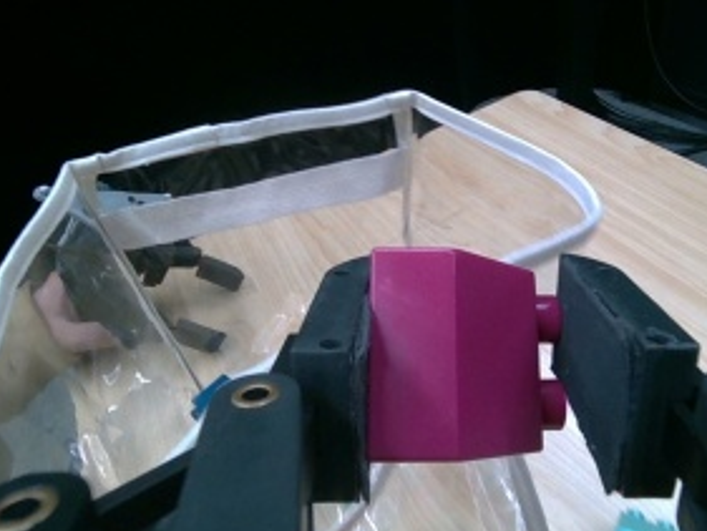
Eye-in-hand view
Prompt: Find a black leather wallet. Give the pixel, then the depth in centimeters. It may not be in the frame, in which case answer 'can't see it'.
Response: can't see it

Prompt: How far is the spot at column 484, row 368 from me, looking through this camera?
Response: 8.2 centimetres

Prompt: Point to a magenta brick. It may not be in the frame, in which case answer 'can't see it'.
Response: column 456, row 356

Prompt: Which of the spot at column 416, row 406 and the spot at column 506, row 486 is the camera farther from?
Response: the spot at column 506, row 486

